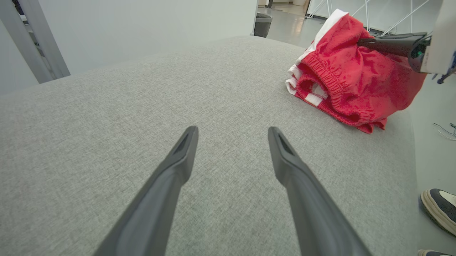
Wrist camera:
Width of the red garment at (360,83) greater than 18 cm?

no

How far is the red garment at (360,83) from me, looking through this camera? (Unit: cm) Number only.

22.9

